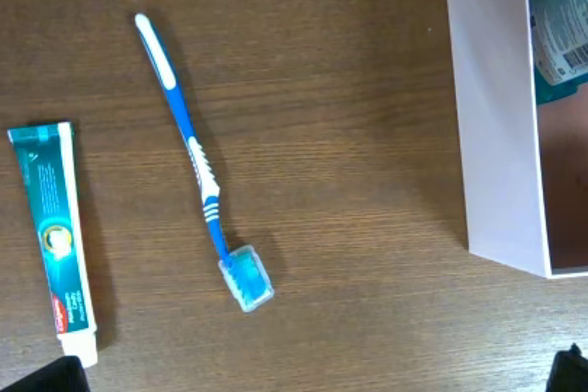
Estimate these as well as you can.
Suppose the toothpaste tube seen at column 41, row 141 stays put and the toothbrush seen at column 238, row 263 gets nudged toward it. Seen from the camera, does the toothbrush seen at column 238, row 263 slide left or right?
left
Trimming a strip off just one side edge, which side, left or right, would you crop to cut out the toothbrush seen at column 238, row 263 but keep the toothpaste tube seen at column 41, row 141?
right
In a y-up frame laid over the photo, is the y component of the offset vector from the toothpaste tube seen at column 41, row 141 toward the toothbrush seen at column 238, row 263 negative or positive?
negative
